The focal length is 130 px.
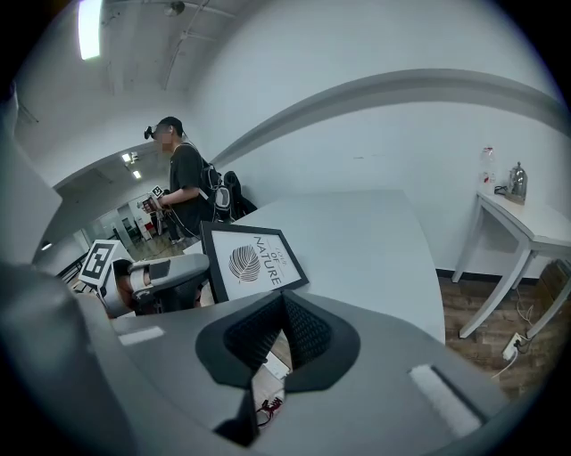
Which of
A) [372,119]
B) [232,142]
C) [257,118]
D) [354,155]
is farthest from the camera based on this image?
[232,142]

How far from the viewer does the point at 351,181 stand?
95.1 centimetres

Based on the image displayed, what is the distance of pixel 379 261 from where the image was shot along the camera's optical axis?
293 mm

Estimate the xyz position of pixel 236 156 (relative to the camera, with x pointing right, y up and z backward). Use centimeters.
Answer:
(-68.5, 97.4, -169.2)

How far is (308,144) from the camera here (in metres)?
1.029

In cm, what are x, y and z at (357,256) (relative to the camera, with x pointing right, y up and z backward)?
(19.2, -8.1, -33.6)

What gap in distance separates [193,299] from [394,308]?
0.335 meters

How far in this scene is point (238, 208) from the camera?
172.3cm

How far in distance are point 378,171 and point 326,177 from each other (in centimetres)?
40.8

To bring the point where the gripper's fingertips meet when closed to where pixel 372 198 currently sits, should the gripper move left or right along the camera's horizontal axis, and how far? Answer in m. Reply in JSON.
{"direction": "right", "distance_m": 0.510}

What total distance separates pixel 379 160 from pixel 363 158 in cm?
11.3

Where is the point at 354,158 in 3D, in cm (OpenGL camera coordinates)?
(49.6, 49.5, -85.7)

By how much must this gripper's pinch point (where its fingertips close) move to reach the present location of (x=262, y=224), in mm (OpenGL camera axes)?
(-120, 60, -617)

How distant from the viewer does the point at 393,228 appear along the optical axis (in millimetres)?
392

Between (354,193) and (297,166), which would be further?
(297,166)

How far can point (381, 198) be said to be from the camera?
2.206 ft

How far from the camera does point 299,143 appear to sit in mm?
1074

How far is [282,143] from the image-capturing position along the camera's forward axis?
117.8cm

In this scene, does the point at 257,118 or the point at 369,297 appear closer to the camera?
the point at 369,297

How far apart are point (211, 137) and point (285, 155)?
1401mm

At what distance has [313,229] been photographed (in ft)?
1.771

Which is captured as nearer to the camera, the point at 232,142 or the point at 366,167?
the point at 366,167

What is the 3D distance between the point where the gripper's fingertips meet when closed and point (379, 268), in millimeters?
288

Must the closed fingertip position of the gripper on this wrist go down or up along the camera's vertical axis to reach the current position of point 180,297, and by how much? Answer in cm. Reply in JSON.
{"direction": "down", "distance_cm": 4.7}

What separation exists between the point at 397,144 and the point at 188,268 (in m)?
1.116

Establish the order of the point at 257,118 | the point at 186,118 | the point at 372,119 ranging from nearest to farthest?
the point at 372,119, the point at 257,118, the point at 186,118

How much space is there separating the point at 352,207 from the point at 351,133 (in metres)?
0.590
